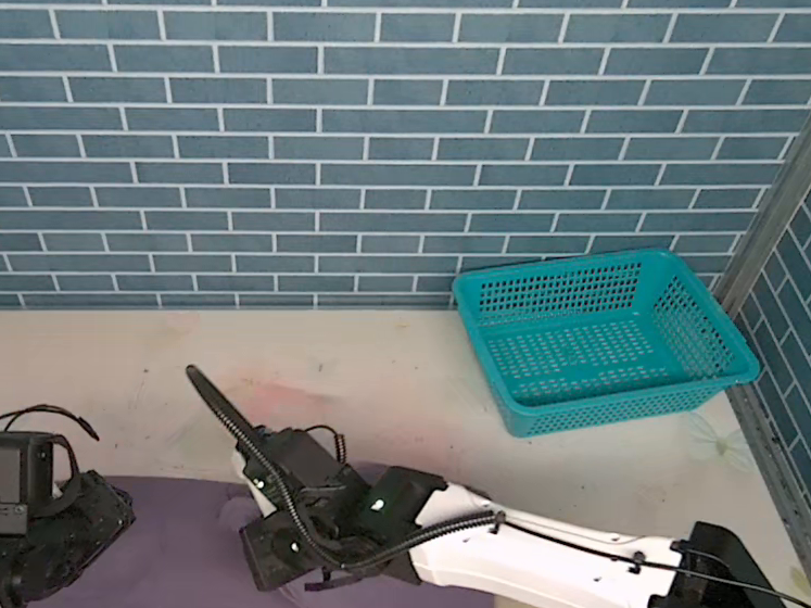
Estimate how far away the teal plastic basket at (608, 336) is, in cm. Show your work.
Actual size ≈ 33.2 cm
Edges: (486, 356), (729, 316)
Size in pixels = √((729 - 486)² + (356 - 316)²) = 246 px
Focal length ≈ 800 px
Depth = focal length · actual size / size in pixels = 800 · 33.2 / 246 = 108.0 cm
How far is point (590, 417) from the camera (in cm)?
105.3
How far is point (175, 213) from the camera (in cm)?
113.1
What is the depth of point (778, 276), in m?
1.139
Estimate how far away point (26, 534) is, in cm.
61.8
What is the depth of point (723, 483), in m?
1.061
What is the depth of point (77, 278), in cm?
123.0
